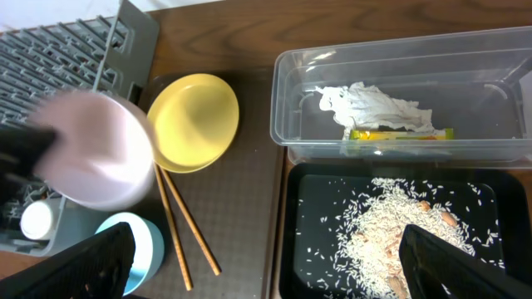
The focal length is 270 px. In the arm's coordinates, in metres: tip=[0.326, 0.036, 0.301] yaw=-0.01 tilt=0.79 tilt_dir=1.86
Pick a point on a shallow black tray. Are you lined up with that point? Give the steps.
Shallow black tray: pixel (503, 198)
Where the gripper would land if lowered vertically: (327, 240)
Offset right in the image ≈ 0.214 m
Offset up in the image ≈ 0.051 m
Image right, in the arm's axes = (cos(yaw), sin(yaw)) = (cos(-0.01), sin(-0.01)) = (1.000, -0.010)
Image up, in the arm's axes = (-sin(yaw), cos(yaw)) = (0.010, 1.000)
Move = offset right * image right + offset up * image up = 0.214 * (1.000, -0.010) + 0.051 * (0.010, 1.000) = (0.215, 0.049) m
Goal = tip + move = (0.326, 0.036) + (0.215, 0.049) = (0.541, 0.085) m
Length of the move = sqrt(0.215^2 + 0.049^2) = 0.221 m
Lined up (within 0.02 m)? 0.221 >= 0.02, so no
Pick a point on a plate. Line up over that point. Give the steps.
Plate: pixel (193, 115)
Where the gripper would land if lowered vertically: (327, 240)
Offset right in the image ≈ -0.226 m
Offset up in the image ≈ 0.216 m
Image right, in the arm's axes = (cos(yaw), sin(yaw)) = (cos(-0.01), sin(-0.01)) = (1.000, -0.010)
Image up, in the arm's axes = (-sin(yaw), cos(yaw)) = (0.010, 1.000)
Move = offset right * image right + offset up * image up = -0.226 * (1.000, -0.010) + 0.216 * (0.010, 1.000) = (-0.224, 0.218) m
Goal = tip + move = (0.326, 0.036) + (-0.224, 0.218) = (0.102, 0.254) m
Length of the move = sqrt((-0.224)^2 + 0.218^2) = 0.313 m
Lined up already (within 0.02 m)? 0.313 >= 0.02, so no
